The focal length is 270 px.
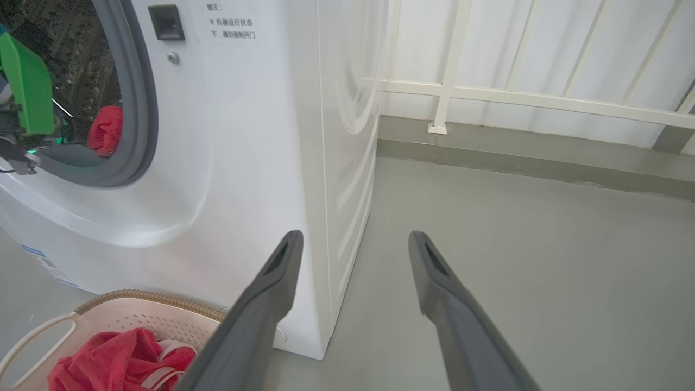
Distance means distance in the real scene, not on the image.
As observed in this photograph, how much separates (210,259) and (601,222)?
1.031m

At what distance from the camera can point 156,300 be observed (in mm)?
390

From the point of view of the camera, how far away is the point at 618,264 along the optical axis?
0.641m

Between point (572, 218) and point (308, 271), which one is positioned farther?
point (572, 218)

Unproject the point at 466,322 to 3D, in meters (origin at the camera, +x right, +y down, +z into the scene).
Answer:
(0.031, 0.027, 0.069)

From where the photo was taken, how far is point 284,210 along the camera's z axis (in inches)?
9.45

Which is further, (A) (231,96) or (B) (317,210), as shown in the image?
(B) (317,210)

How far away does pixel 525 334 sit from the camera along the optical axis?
0.503 m

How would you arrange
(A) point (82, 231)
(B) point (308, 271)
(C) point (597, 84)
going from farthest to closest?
1. (C) point (597, 84)
2. (A) point (82, 231)
3. (B) point (308, 271)

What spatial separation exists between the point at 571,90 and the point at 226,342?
1.268 metres

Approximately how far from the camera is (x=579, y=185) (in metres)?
0.922

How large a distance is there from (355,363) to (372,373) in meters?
0.033

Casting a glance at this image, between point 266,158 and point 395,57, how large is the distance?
1028 millimetres

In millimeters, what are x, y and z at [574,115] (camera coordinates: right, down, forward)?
(921, -411, 1037)

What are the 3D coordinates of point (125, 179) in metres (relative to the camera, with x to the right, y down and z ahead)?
(-0.251, -0.044, 0.298)

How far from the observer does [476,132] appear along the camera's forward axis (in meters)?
1.088

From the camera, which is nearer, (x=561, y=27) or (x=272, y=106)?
(x=272, y=106)

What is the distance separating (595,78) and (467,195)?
65.4 centimetres

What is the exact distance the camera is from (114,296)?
0.390 metres

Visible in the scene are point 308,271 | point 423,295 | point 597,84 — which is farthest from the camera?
point 597,84

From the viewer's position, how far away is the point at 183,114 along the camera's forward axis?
0.225 metres

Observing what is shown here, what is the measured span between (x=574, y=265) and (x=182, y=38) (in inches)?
33.67

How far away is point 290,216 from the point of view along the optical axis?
0.243 m
